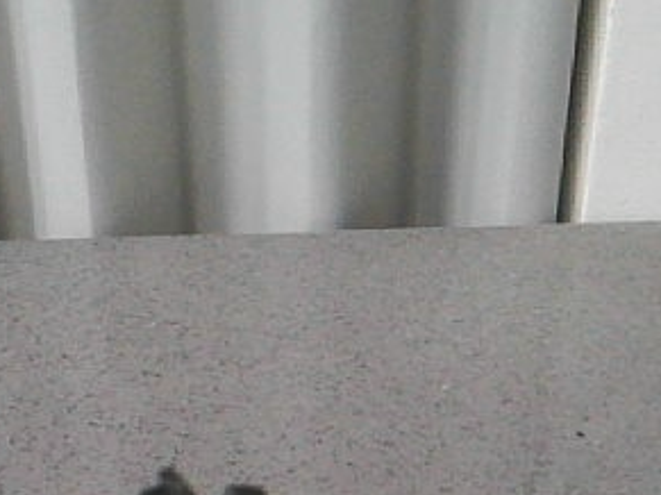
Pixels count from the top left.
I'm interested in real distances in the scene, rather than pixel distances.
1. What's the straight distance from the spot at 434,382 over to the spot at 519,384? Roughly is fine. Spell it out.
four centimetres
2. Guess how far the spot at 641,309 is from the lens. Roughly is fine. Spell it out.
fifty-six centimetres
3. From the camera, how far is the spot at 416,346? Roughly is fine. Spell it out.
fifty-three centimetres
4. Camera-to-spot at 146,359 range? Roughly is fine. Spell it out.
fifty-two centimetres
